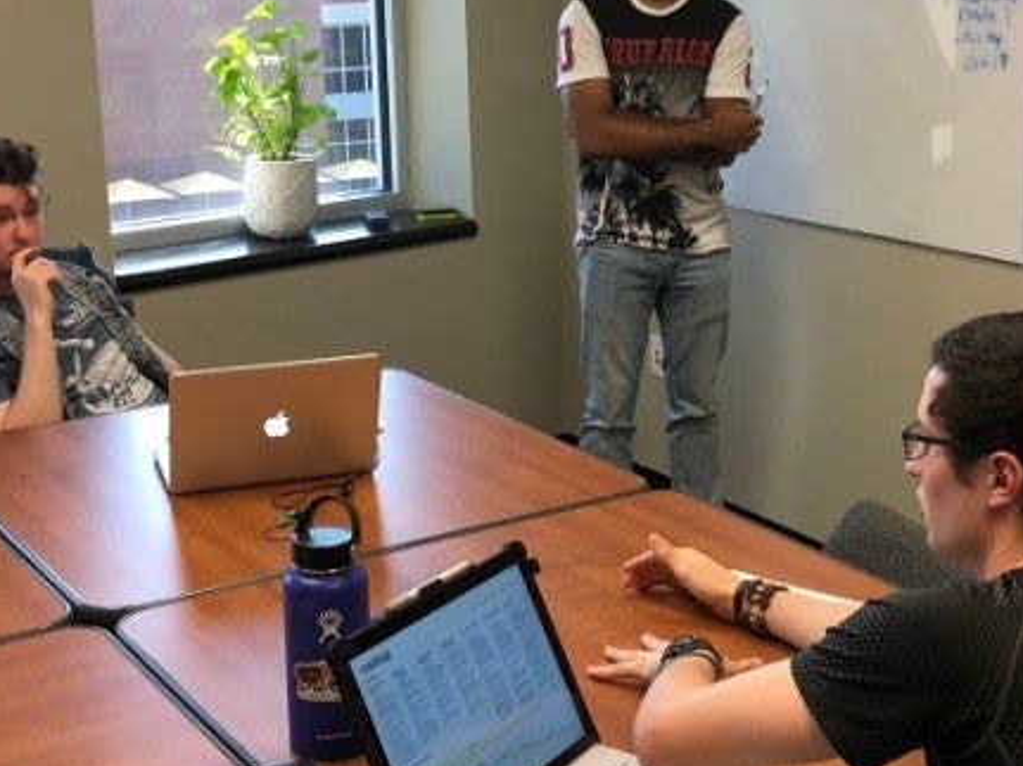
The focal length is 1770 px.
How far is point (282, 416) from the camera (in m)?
2.660
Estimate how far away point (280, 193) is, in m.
4.664
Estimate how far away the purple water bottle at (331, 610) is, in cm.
181.2
